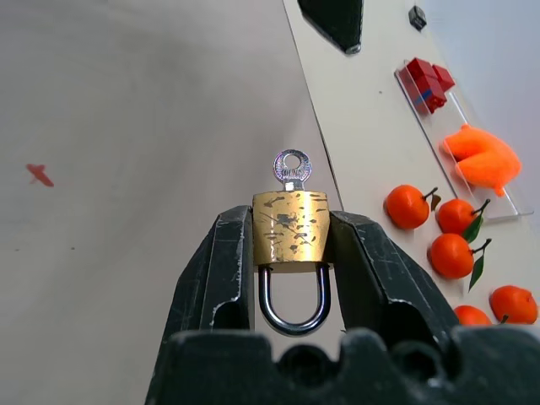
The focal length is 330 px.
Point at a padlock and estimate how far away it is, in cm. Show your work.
Location: (291, 217)
Edges: (289, 149), (294, 335)
Size in pixels = √((294 - 289)² + (335 - 149)²) = 186 px
Physical size ≈ 5.9 cm
Depth = focal length × physical size / size in pixels = 330 × 5.9 / 186 = 10.5 cm
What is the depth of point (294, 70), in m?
0.346
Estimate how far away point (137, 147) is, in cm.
21.0
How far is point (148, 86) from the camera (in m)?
0.236
